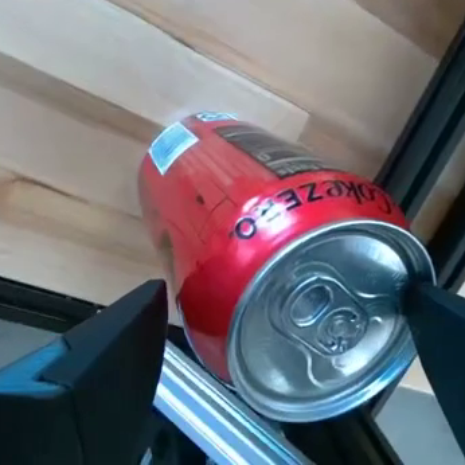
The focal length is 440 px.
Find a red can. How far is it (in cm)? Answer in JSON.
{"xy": [262, 277], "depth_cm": 9.2}
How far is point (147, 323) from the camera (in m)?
0.087
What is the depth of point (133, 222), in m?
0.207
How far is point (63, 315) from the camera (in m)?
0.214
